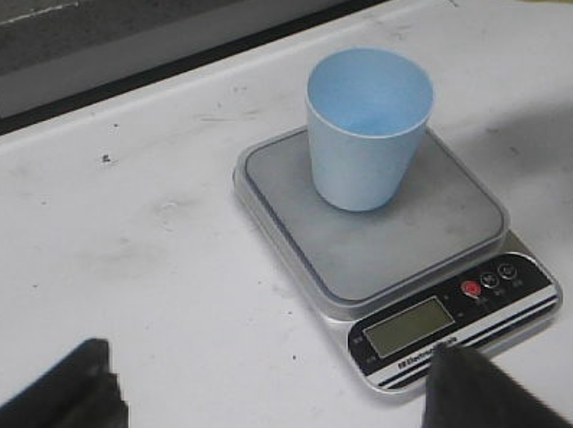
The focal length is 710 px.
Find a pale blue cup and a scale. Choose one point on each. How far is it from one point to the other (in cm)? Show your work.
Pale blue cup: at (370, 95), depth ≈ 43.9 cm
Scale: at (420, 273), depth ≈ 43.5 cm
Gap in the image plane ≈ 11.4 cm
Depth gap = 43.9 - 43.5 = 0.4 cm
Distance = sqrt(gap in the image plane^2 + depth gap^2) = sqrt(11.4^2 + 0.4^2) = 11.4 cm
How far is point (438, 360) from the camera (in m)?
0.115
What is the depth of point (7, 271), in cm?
47.0
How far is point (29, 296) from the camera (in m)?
0.459
